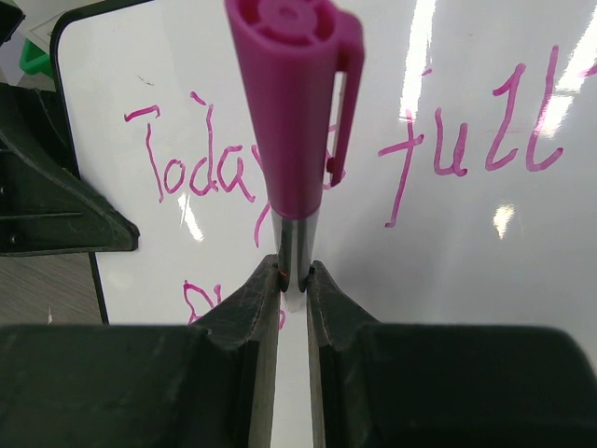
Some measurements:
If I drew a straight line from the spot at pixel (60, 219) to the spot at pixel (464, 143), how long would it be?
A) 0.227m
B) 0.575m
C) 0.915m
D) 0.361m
A
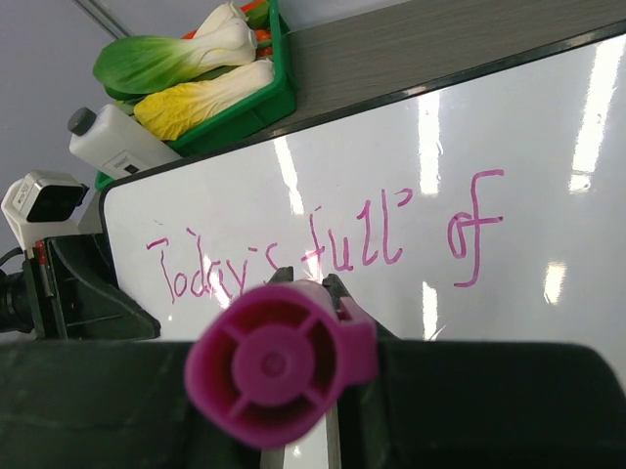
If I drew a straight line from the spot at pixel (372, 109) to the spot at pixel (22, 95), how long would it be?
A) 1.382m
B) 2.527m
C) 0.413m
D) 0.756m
D
